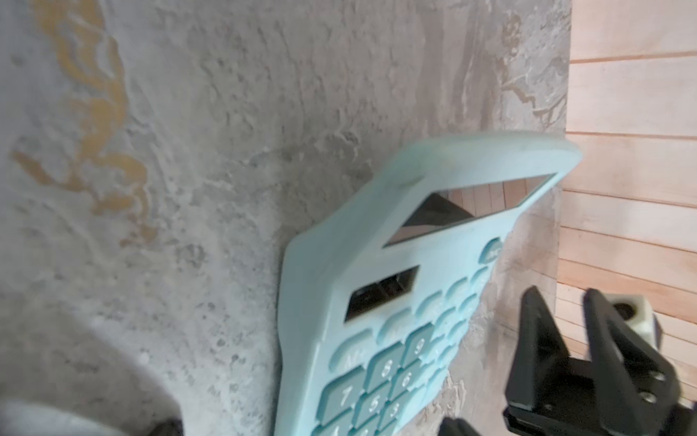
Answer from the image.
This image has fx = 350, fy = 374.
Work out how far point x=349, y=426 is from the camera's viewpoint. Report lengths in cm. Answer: 11.9 cm
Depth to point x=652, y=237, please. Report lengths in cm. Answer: 38.6 cm
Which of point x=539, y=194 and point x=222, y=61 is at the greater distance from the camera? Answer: Point x=539, y=194
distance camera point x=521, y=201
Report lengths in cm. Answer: 13.0 cm
